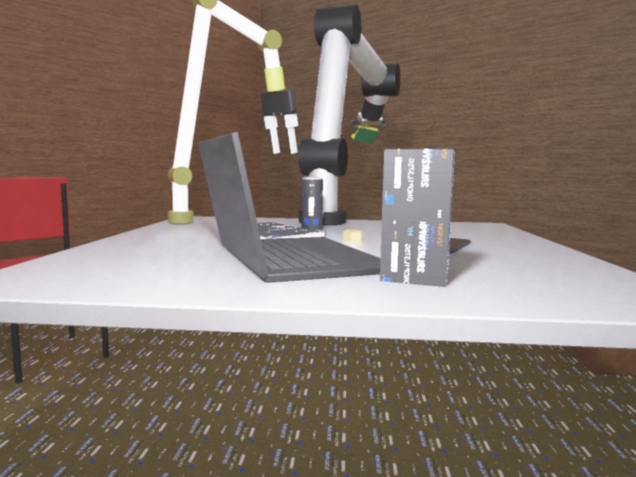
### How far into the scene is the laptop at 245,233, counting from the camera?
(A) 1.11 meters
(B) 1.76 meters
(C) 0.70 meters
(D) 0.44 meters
(C) 0.70 meters

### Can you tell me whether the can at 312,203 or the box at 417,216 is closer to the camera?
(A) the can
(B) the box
(B) the box

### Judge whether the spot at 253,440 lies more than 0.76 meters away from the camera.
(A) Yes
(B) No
(A) Yes

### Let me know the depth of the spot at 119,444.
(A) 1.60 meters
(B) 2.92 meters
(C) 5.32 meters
(A) 1.60 meters

